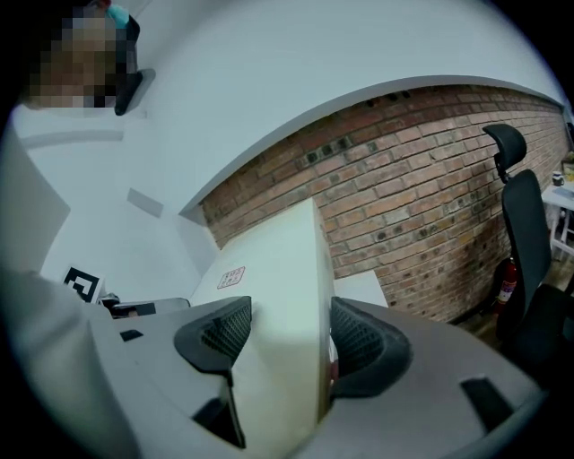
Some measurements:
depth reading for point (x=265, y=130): 40.8 cm
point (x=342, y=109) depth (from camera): 44.0 cm
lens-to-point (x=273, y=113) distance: 38.2 cm
